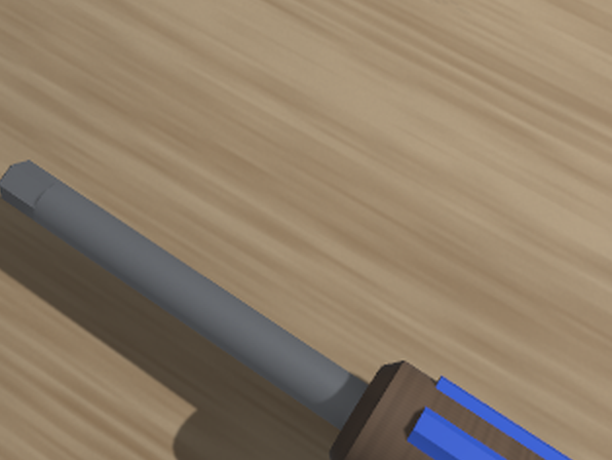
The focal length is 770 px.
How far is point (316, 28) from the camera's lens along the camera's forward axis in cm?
17.0

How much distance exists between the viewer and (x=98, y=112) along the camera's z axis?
0.173 meters

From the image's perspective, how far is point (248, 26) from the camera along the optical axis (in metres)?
0.172

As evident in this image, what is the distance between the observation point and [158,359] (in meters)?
0.162

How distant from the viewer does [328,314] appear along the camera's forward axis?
159mm

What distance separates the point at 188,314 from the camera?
14.6cm

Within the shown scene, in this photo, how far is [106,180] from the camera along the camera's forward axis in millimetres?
170

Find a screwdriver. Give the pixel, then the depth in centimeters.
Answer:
(421, 451), 12.9 centimeters

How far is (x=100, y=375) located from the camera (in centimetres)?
16.3
